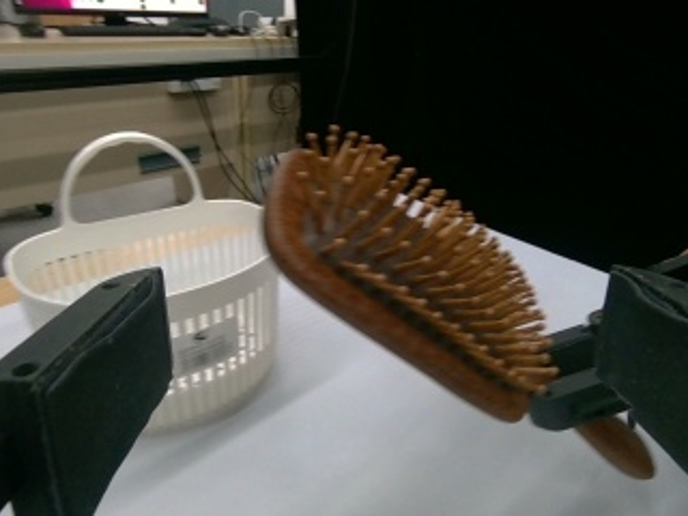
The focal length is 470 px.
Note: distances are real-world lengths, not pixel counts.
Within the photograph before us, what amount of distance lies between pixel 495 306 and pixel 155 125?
4.886 feet

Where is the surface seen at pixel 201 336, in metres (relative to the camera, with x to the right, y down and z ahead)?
(-0.080, 0.044, 0.259)

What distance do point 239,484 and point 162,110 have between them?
1415 mm

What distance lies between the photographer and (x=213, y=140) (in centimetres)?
160.6

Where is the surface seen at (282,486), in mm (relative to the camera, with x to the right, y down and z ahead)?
(-34, 127, 257)

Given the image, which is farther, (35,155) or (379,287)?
(35,155)

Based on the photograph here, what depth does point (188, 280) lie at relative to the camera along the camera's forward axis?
350 mm

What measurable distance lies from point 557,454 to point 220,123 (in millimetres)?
1538

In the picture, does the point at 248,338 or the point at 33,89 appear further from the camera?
the point at 33,89

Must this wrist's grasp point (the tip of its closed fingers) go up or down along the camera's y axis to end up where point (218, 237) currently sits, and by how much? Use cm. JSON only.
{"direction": "up", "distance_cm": 2.3}

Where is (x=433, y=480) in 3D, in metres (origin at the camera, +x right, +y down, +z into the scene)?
(0.051, 0.127, 0.267)

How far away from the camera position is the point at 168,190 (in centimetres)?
224.0

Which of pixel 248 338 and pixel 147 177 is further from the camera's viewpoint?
pixel 147 177

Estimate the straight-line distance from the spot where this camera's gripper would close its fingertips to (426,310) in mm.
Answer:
49

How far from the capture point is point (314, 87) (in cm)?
145.6

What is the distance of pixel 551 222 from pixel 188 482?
129.7 centimetres

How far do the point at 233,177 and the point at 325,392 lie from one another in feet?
4.937

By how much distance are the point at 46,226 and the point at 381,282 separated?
206.0 cm

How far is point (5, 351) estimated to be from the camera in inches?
13.33

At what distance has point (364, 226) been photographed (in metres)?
0.157

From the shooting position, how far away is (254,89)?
1.635m

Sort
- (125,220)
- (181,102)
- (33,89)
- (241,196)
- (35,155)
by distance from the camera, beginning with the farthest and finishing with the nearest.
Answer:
1. (241,196)
2. (181,102)
3. (35,155)
4. (33,89)
5. (125,220)

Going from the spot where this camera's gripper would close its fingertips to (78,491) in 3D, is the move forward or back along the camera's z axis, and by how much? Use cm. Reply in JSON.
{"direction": "back", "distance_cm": 5.2}

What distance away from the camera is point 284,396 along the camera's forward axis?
31.7 centimetres

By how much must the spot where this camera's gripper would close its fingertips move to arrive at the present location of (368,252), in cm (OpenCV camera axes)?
(0.1, -0.9, 4.1)

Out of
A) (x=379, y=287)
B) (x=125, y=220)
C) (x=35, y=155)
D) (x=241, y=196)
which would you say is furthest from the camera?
(x=241, y=196)

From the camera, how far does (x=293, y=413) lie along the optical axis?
0.304 m
